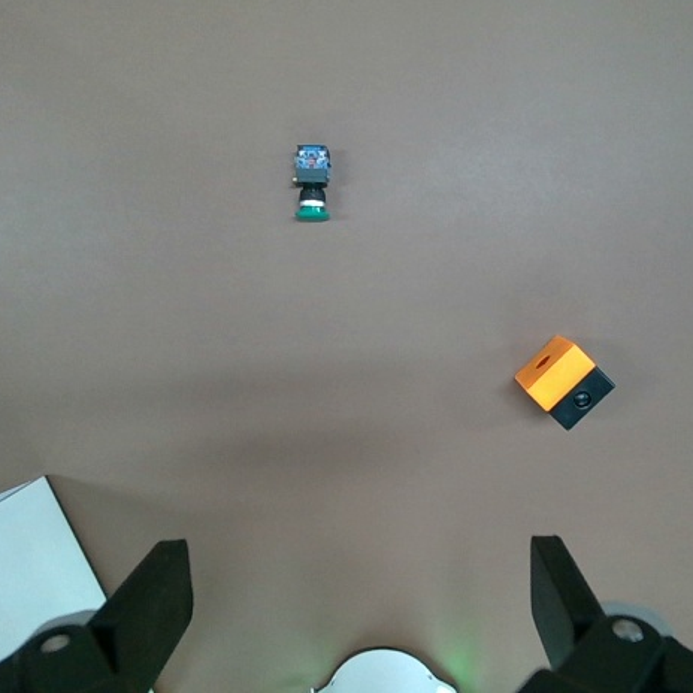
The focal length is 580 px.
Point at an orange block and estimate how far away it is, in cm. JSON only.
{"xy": [556, 371], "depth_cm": 61.0}
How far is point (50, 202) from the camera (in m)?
0.670
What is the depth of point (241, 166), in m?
0.659
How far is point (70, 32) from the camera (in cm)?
64.0
